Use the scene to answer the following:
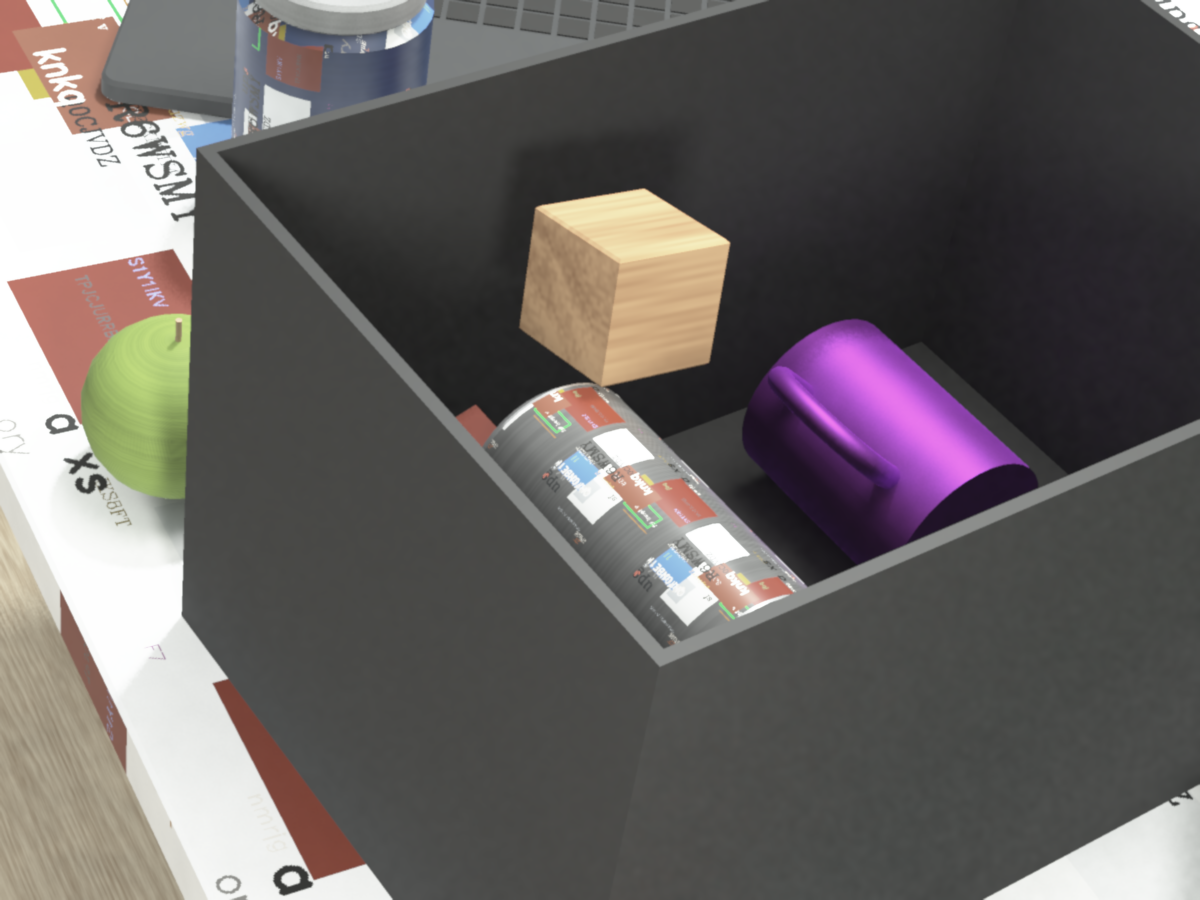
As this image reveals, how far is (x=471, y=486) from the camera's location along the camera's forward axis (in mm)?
737

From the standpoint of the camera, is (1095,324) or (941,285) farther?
(941,285)

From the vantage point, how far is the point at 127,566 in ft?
3.233

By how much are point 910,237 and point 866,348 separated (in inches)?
3.63

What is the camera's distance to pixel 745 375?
1.085 m

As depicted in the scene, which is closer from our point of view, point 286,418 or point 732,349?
point 286,418

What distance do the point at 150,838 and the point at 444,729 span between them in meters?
1.205

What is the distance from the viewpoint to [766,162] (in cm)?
100.0

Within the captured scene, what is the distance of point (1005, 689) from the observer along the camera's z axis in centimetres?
81.7

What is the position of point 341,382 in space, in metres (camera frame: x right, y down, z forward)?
(-0.081, -0.021, 0.788)

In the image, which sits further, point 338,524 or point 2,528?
point 2,528

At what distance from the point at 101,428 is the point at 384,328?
0.131 metres

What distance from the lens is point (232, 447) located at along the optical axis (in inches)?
34.51

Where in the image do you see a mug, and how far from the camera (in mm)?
(874, 443), 991 mm

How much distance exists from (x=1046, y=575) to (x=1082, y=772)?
143mm

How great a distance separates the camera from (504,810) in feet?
2.579

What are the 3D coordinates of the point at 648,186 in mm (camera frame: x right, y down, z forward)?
(19, -101, 966)

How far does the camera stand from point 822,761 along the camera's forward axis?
77.2 centimetres
